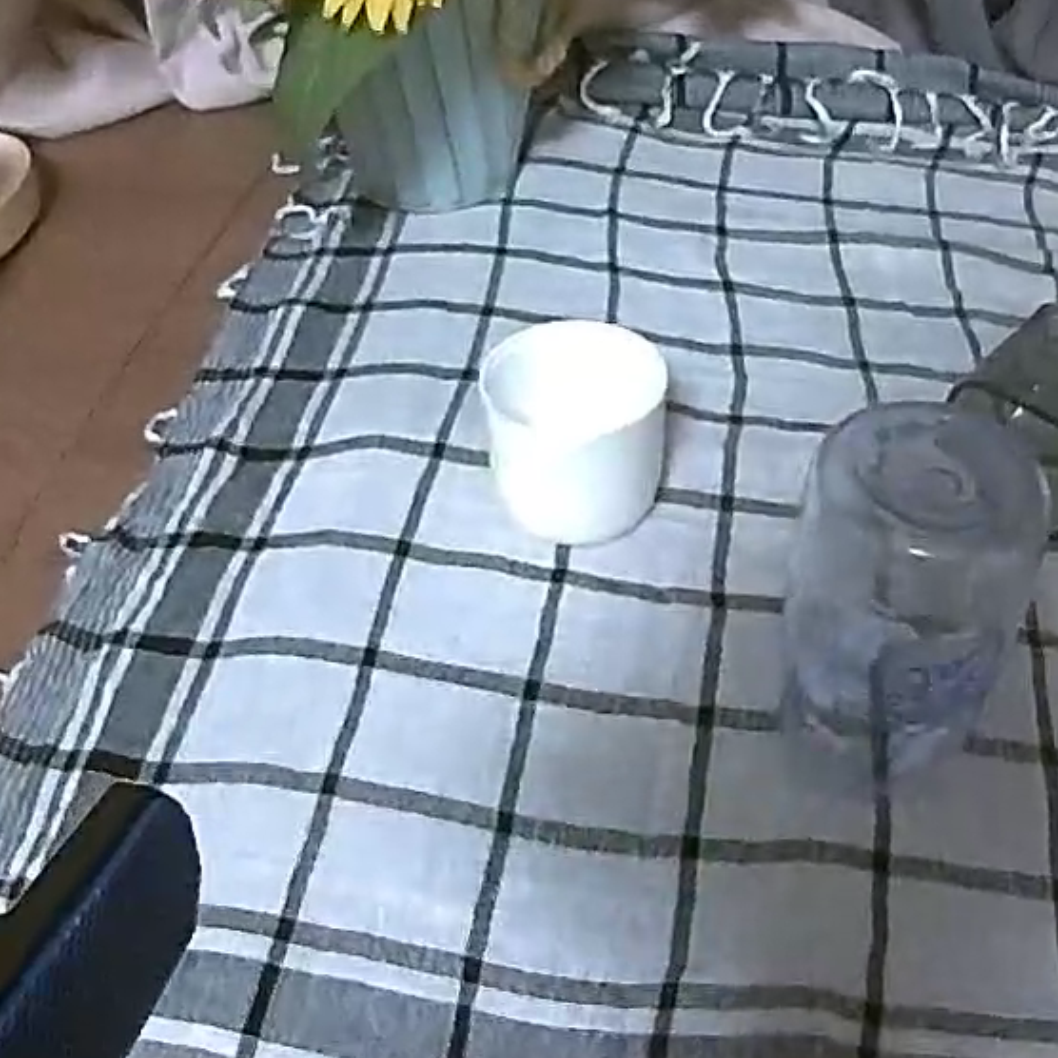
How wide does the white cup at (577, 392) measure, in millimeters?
62 mm.

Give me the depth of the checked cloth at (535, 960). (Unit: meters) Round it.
0.32 m.

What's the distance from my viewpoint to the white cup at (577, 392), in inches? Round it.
18 in.

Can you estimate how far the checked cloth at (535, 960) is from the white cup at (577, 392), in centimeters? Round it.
22 cm.

